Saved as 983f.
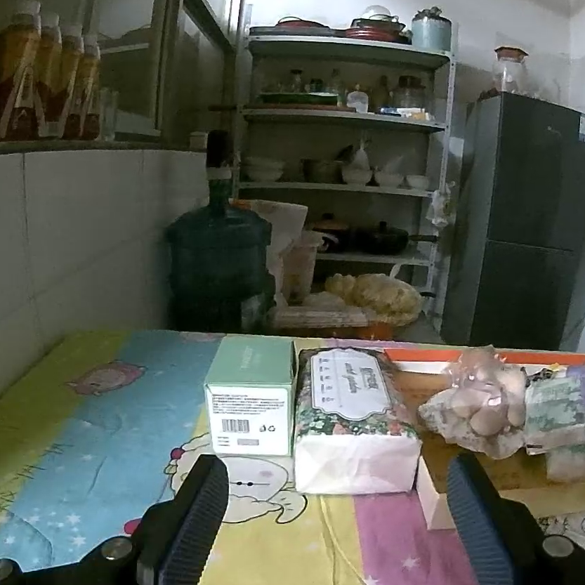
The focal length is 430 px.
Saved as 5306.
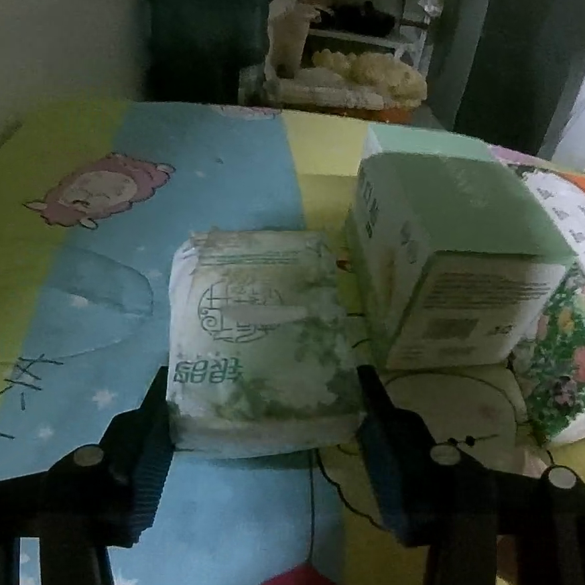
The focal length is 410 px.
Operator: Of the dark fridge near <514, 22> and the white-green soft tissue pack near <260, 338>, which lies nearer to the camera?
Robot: The white-green soft tissue pack
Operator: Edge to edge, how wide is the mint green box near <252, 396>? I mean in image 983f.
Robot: About 6.5 centimeters
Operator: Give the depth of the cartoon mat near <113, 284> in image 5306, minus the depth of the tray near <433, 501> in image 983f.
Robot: -7.7 centimeters
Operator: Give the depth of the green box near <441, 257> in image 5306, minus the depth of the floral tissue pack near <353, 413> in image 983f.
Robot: -17.6 centimeters
